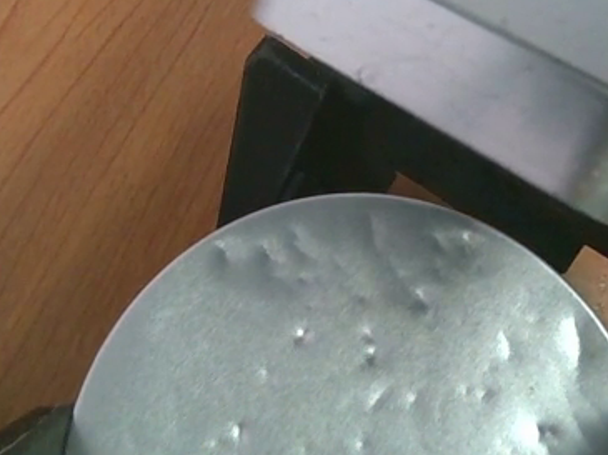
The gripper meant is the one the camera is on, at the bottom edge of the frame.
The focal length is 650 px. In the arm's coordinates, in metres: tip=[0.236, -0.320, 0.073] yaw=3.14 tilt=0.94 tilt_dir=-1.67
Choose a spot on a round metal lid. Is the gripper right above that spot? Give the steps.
Round metal lid: pixel (355, 407)
Spot straight below the gripper: (360, 450)
Error right in the picture ≈ -0.001 m
Error up in the picture ≈ 0.005 m
Picture right, in the arm's axes = (cos(yaw), sin(yaw)) = (cos(3.14), sin(3.14)) = (-1.000, 0.002)
Picture up, in the arm's axes = (-sin(yaw), cos(yaw)) = (-0.002, -1.000)
Move = error right × picture right + error up × picture up = -0.001 × (-1.000, 0.002) + 0.005 × (-0.002, -1.000) = (0.001, -0.005) m
New position = tip + move = (0.236, -0.320) + (0.001, -0.005) = (0.237, -0.325) m
Distance to move = √(0.001² + (-0.005)²) = 0.005 m
Lined up (within 0.02 m)? 0.005 < 0.02, so yes
